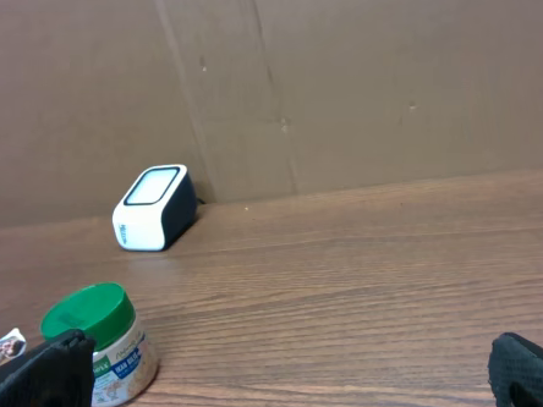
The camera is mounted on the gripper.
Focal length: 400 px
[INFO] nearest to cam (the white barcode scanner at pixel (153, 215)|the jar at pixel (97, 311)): jar
